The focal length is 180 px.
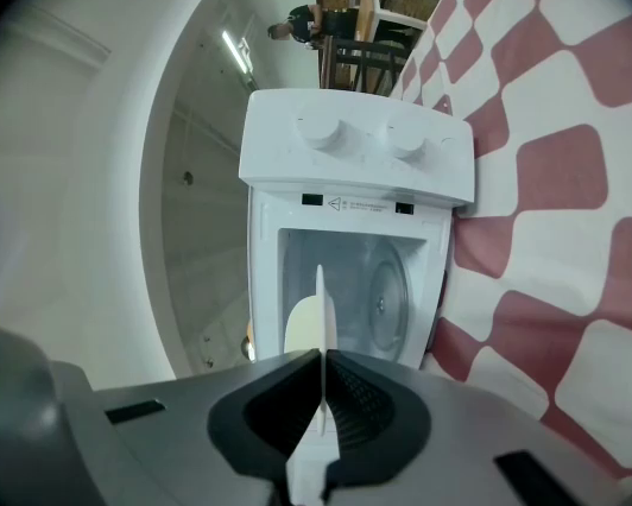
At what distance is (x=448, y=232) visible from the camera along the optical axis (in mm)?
186

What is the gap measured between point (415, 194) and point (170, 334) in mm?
1796

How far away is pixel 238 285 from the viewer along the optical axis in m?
4.354

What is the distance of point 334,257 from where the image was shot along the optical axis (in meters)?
0.456

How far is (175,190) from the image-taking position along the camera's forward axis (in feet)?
7.546

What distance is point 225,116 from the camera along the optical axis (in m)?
3.046

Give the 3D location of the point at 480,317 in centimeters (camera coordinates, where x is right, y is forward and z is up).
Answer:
(17.6, 14.1, -6.8)

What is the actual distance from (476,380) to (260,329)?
0.259 metres

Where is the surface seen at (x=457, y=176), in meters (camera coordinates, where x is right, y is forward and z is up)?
(0.143, 0.145, 0.081)

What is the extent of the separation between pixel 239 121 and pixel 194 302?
402.5cm

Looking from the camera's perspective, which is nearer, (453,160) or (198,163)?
(453,160)

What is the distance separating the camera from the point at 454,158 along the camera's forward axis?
0.143 metres

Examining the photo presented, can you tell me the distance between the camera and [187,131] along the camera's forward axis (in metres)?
2.228

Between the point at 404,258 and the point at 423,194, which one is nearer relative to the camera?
the point at 423,194

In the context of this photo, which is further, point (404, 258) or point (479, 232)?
point (404, 258)

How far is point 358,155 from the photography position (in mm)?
149

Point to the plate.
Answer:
[309, 322]

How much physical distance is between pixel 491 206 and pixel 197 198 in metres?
3.666
